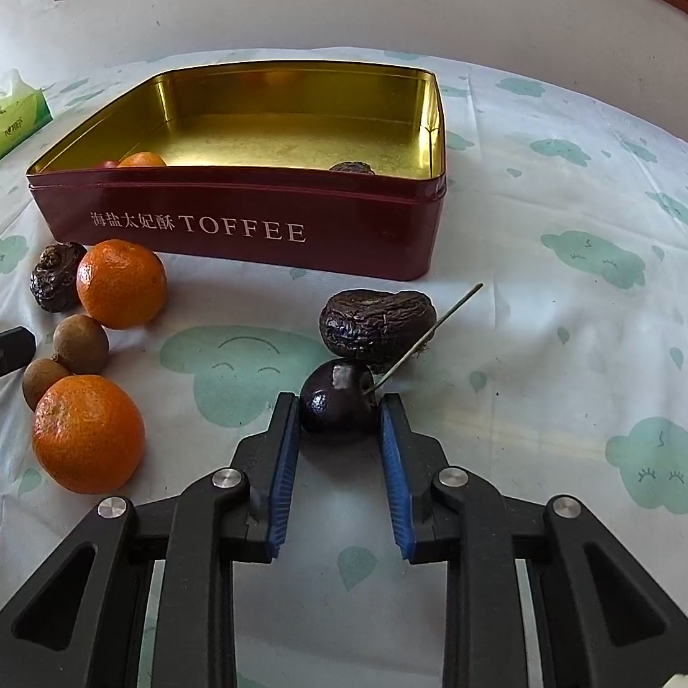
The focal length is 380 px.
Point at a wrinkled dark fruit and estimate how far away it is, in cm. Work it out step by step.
Location: (372, 327)
Opposite edges: (319, 329), (425, 332)
Size in the image = sqrt((425 - 319)^2 + (332 - 329)^2) = 106 px
True size: about 3.5 cm
Depth = focal length * true size / size in the image = 380 * 3.5 / 106 = 12.5 cm
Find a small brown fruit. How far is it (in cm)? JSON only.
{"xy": [79, 336], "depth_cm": 12.4}
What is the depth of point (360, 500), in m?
0.110
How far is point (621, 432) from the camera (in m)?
0.118
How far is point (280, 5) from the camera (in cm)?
50.5
